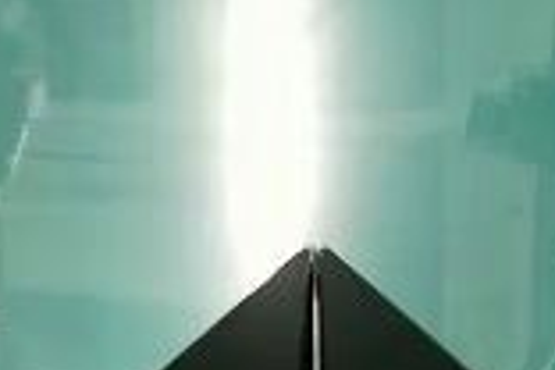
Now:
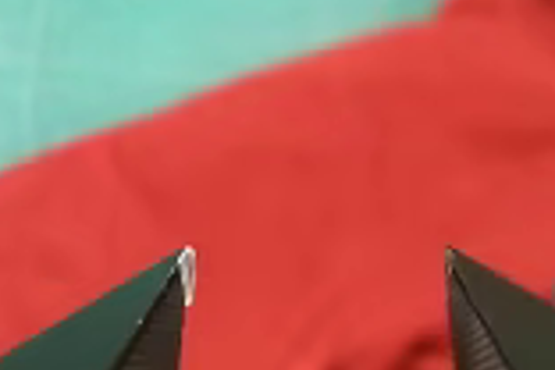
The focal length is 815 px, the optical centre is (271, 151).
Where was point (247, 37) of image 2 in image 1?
out of view
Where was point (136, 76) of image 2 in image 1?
out of view
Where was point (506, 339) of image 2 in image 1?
on the gripper
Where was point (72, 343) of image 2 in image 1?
on the gripper
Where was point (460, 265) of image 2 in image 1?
on the gripper
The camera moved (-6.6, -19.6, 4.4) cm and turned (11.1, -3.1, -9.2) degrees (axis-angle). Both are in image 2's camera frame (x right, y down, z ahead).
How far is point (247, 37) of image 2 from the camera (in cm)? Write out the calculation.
Match in image 1: out of view, so can't triangulate
Depth ≈ 36.0 cm
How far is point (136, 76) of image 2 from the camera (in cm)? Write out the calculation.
Match in image 1: out of view, so can't triangulate
Depth ≈ 38.0 cm
